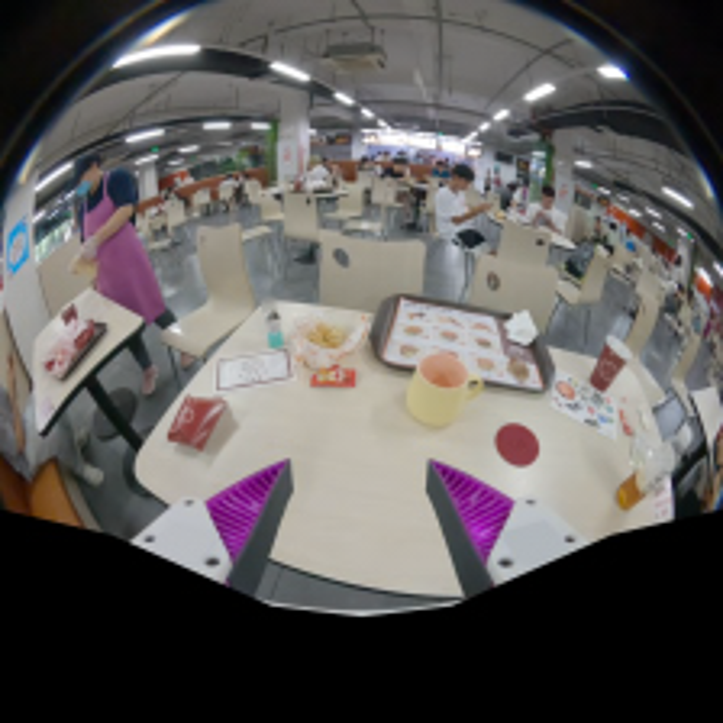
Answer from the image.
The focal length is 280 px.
distance from camera to the yellow bowl @ column 327, row 334? A rough figure will do. Don't use digits. Fifty-nine centimetres.
From where this photo was taken, how far away is the green bottle @ column 275, row 337? A rough figure will do. Don't use digits. Fifty-eight centimetres.
The pale table @ column 340, row 453 is how far from the camera? A rough figure will do. Don't use digits. Forty-two centimetres.
The green bottle @ column 275, row 337 from the dark tray @ column 456, row 334, distance? A rough figure will do. Don't use digits. Forty-one centimetres.
Which one is deeper in the image, the dark tray @ column 456, row 334 or pixel column 427, row 405? The dark tray @ column 456, row 334.
what is distance of pixel column 321, row 169 to the camera
A rough figure will do. Don't use digits. Three hundred ninety-five centimetres.
Q: distance between the pale table @ column 340, row 453 and the yellow bowl @ column 327, row 334? A rough figure will do. Don't use digits. Twenty-seven centimetres.
Is pixel column 453, row 272 set back farther from the camera than pixel column 130, row 427? Write 1 for yes and 0 for no. 1
